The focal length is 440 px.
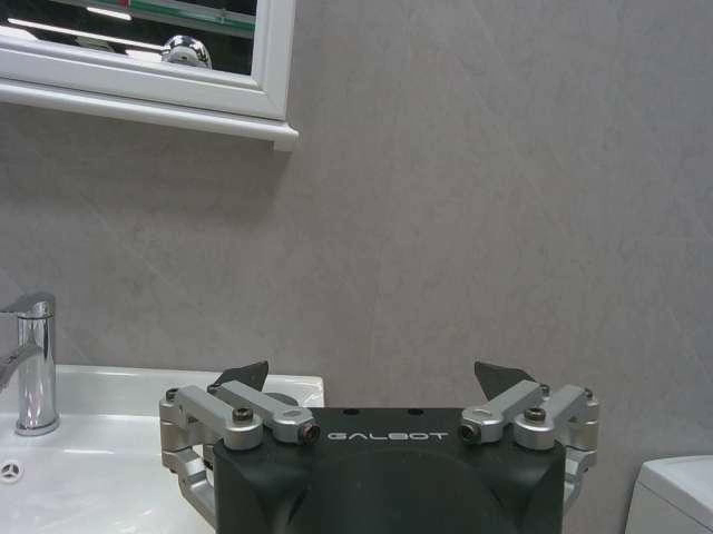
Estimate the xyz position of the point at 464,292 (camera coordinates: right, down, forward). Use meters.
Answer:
(0.201, 0.039, 0.771)

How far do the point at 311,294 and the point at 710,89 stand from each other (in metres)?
0.836

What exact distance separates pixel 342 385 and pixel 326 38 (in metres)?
0.565

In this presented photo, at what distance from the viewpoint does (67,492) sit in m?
0.552

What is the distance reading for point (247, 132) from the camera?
0.568 meters

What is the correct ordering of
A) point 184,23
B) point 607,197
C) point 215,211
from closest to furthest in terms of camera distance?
point 184,23
point 215,211
point 607,197

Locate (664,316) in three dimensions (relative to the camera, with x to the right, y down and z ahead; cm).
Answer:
(62.2, 9.2, 85.3)

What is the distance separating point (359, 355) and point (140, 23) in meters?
0.580

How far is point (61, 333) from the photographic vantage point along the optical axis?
25.70 inches

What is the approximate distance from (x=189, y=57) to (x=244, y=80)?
8.6 centimetres

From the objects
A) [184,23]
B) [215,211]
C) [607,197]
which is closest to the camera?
[184,23]

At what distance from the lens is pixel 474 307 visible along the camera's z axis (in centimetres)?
77.8

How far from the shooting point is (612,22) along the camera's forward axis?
2.479 feet

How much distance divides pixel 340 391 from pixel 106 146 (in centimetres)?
53.1

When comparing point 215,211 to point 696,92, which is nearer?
point 215,211

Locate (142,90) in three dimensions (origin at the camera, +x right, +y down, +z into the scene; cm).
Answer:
(-25.6, -22.1, 53.0)

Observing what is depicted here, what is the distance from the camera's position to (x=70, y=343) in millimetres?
657

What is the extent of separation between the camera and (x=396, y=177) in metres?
0.720

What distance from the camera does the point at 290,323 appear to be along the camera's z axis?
0.719m

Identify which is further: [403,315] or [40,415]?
[403,315]

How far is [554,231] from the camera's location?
787 millimetres

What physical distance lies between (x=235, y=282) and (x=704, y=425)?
99.4 cm

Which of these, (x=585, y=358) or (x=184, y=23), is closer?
(x=184, y=23)
